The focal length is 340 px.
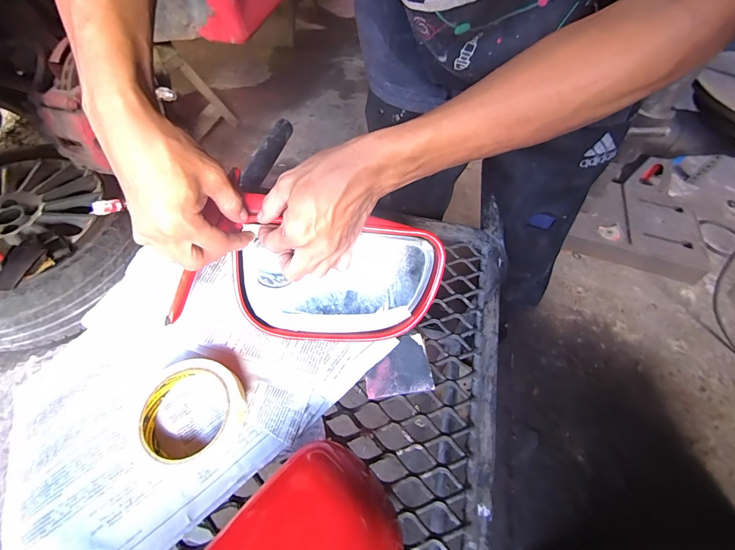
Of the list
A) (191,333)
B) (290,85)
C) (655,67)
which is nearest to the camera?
(655,67)

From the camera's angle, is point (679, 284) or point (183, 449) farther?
point (679, 284)

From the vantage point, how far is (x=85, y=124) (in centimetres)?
59.3

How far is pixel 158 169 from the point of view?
22.8 cm

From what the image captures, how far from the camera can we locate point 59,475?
0.300 meters

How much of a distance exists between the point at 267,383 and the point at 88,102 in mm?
265

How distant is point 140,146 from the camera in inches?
8.79

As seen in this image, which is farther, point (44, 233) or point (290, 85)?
point (290, 85)

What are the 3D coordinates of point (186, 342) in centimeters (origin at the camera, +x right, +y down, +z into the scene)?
(-19.5, 7.3, 36.3)

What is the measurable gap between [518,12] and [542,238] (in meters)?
0.279

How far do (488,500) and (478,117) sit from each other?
316mm

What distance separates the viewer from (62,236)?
82.4 cm

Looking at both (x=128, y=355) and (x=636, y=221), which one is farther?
(x=636, y=221)

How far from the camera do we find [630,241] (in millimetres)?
1098

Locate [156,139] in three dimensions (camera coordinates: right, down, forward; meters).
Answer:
(-0.139, -0.089, 0.222)

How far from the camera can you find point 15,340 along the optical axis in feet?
2.690

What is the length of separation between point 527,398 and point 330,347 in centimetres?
71.8

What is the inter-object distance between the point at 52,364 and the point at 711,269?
161.4 cm

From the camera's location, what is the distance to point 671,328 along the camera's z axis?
102.2 cm

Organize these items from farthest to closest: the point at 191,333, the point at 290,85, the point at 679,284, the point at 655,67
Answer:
1. the point at 290,85
2. the point at 679,284
3. the point at 191,333
4. the point at 655,67

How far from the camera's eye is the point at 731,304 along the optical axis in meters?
1.118

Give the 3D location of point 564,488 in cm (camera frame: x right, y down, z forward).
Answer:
(45.1, 49.1, 77.2)

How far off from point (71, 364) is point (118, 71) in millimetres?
333
